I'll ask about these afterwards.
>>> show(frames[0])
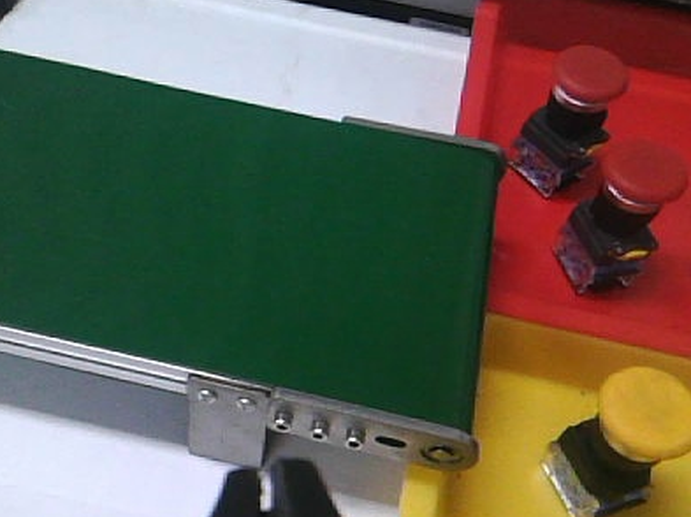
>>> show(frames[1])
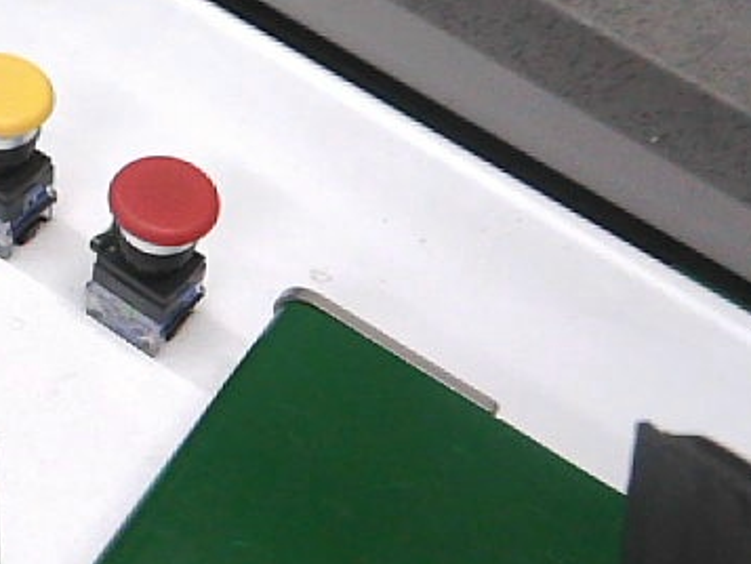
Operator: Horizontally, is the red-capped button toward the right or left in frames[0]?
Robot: right
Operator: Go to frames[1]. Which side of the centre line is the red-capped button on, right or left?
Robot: left
